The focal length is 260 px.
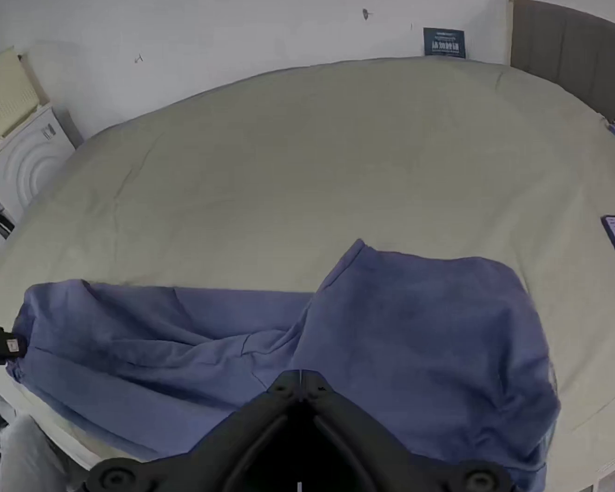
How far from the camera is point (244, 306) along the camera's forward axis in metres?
0.239

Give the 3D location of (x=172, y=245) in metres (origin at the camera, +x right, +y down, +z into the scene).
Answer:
(-0.173, -0.002, 0.310)

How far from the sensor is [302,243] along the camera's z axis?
273 mm

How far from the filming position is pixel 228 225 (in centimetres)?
31.3

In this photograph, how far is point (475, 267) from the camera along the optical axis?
20.4 cm

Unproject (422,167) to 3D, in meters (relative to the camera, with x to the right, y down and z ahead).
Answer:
(0.151, -0.104, 0.318)

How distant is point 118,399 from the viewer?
18.3 cm

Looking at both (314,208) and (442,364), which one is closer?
(442,364)

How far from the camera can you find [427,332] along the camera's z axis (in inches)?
7.74

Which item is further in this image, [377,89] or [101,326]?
[377,89]

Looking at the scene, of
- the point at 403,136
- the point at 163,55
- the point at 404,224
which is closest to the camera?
the point at 404,224

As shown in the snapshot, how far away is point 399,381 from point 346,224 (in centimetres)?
16.5

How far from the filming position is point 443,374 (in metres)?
0.175

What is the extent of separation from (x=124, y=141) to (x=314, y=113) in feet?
2.348

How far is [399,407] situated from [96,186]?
758 mm

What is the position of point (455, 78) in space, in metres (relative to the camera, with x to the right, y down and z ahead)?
(0.399, -0.455, 0.552)

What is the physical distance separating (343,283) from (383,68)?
0.771 m

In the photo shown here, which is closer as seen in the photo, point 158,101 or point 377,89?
point 377,89

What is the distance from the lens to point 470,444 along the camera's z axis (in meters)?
0.135

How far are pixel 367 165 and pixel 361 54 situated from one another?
0.829 metres

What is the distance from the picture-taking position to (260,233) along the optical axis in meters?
0.294

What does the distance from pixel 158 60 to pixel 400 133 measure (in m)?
1.143

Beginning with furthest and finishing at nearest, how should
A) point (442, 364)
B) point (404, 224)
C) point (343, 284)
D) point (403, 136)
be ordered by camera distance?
point (403, 136)
point (404, 224)
point (343, 284)
point (442, 364)
